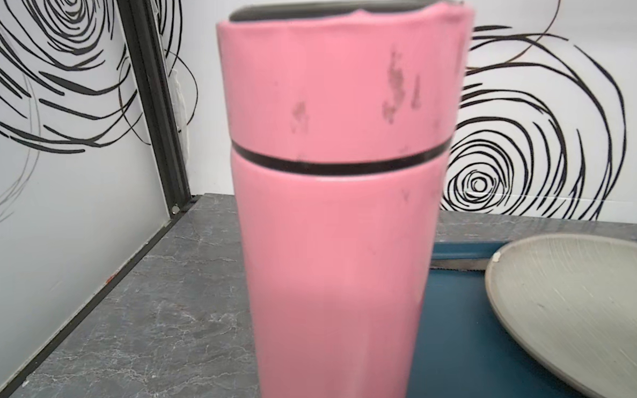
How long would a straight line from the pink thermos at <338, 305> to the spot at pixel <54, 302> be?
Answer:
38.1 centimeters
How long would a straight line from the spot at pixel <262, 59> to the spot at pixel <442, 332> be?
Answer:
26.5 centimeters
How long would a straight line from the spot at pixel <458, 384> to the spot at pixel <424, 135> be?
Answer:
21.6 centimeters
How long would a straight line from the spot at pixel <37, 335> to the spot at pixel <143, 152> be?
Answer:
25.5 centimeters
